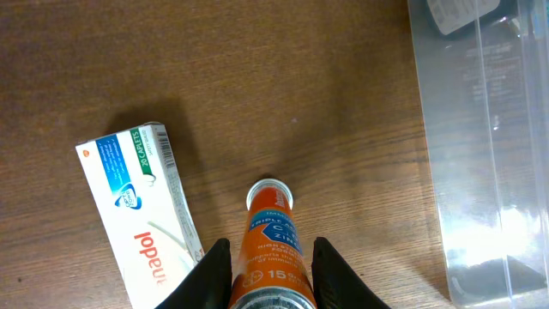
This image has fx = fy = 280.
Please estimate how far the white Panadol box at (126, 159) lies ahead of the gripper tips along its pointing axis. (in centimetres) 8.9 centimetres
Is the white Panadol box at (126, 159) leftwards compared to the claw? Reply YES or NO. YES
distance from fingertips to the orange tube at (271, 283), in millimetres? 21 millimetres
